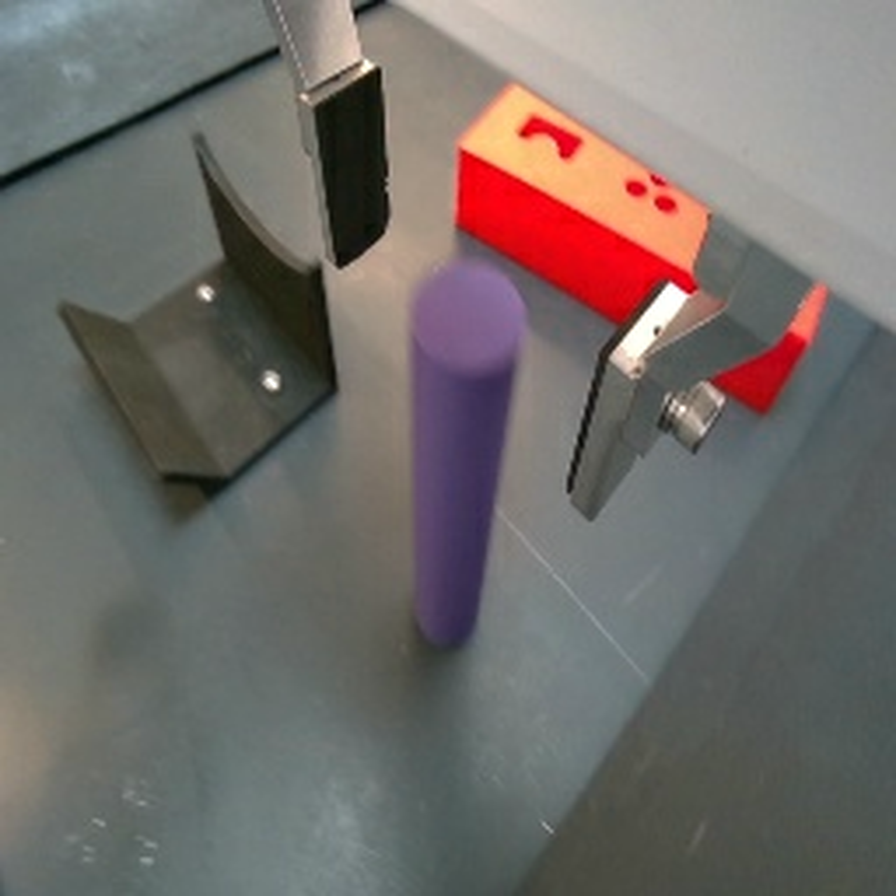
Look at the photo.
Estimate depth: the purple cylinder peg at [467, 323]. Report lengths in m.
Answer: Approximately 0.150 m.
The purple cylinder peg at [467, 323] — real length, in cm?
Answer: I make the purple cylinder peg at [467, 323] about 14.1 cm.
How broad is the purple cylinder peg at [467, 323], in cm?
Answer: Something like 2.7 cm.
